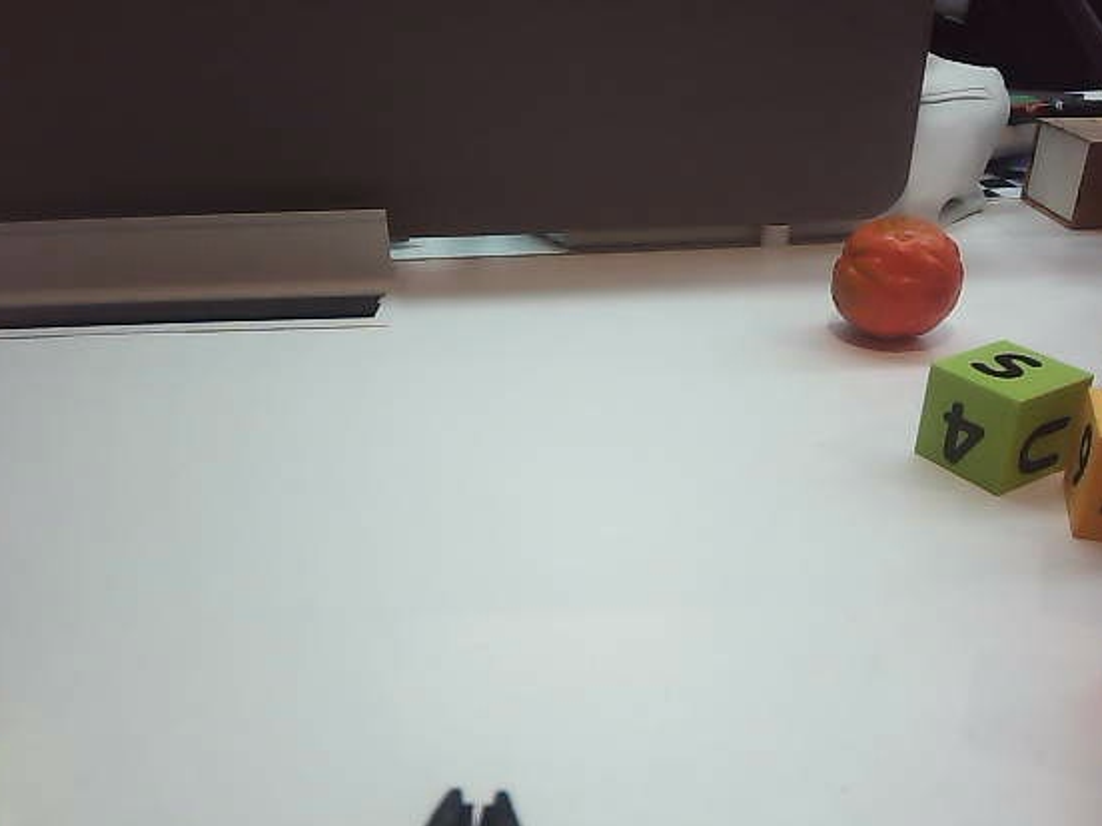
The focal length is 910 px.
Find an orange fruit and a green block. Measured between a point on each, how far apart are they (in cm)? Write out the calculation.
Orange fruit: pixel (897, 274), depth ≈ 54.8 cm
Green block: pixel (1003, 408), depth ≈ 41.3 cm
Offset in the image plane ≈ 9.1 cm
Depth offset = 54.8 − 41.3 = 13.5 cm
Straight-line distance = √(offset in the image plane² + depth offset²) = √(9.1² + 13.5²) = 16.3 cm
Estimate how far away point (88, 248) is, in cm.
72.2
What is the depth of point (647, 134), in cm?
71.4
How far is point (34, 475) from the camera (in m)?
0.48
